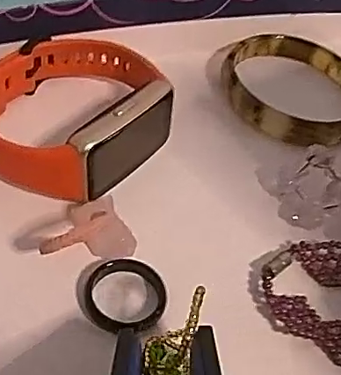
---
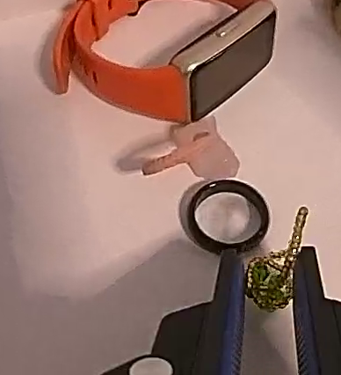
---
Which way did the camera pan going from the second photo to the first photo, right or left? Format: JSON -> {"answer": "right"}
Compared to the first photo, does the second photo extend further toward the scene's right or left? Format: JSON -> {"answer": "left"}
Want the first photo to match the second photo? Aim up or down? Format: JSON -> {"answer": "down"}
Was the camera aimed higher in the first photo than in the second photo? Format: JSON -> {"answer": "yes"}
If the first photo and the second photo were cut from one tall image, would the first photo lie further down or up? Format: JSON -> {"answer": "up"}
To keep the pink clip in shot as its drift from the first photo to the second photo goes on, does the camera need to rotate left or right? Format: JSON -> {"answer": "right"}
